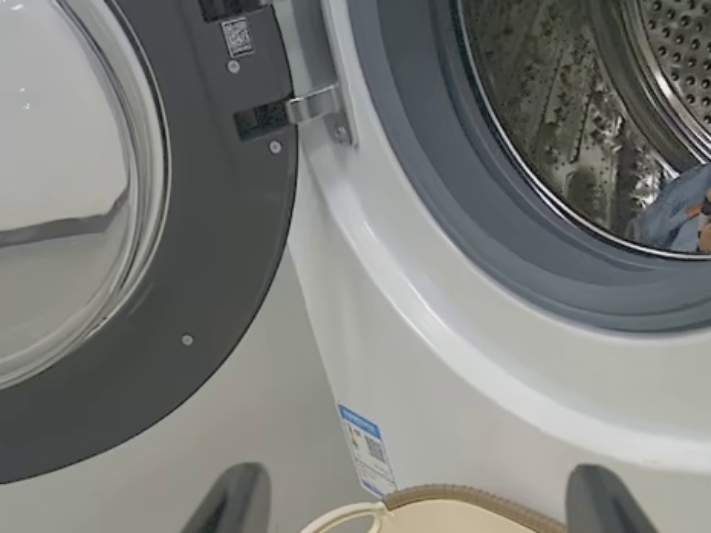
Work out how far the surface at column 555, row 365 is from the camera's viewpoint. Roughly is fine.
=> 18 inches.
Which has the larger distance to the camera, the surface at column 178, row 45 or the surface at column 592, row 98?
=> The surface at column 592, row 98.
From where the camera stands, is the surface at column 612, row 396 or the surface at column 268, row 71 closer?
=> The surface at column 612, row 396.
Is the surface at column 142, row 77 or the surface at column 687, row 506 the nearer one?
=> The surface at column 687, row 506.
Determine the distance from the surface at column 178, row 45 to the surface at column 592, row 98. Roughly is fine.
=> 13 inches.
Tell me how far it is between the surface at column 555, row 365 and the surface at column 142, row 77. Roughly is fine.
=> 12 inches.
